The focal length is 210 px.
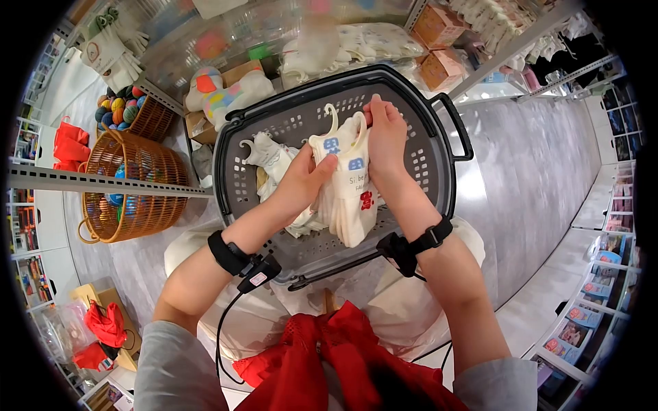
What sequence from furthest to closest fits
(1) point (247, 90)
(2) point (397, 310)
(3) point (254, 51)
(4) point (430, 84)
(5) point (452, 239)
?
1. (4) point (430, 84)
2. (3) point (254, 51)
3. (1) point (247, 90)
4. (2) point (397, 310)
5. (5) point (452, 239)

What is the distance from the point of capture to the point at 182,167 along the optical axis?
1.743ft

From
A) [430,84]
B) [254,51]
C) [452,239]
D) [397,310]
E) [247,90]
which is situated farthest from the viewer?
[430,84]

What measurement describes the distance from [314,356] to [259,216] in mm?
232

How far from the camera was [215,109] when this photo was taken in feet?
1.375

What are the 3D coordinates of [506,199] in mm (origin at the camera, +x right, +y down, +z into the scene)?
(926, -3, 818)

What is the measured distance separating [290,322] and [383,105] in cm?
39.1

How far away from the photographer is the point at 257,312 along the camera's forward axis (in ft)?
1.079

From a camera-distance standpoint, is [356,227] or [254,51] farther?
[254,51]

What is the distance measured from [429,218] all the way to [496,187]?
920mm

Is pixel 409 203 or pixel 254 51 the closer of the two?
pixel 409 203

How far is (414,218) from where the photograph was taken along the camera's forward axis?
0.249 metres

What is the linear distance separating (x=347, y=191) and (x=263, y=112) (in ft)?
0.875

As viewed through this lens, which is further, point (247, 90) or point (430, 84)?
point (430, 84)

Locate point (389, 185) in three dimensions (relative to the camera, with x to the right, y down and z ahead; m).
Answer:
(0.073, -0.017, 0.250)

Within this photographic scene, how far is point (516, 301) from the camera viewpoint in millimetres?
737

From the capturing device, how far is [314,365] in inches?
9.24

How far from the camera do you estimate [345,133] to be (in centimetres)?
28.7

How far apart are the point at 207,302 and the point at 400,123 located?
34.8 cm

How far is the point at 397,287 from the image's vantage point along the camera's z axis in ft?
1.172

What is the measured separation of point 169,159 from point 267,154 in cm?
31.9

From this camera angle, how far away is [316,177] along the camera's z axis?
9.75 inches

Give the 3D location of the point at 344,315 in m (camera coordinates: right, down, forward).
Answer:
(0.031, 0.231, 0.377)
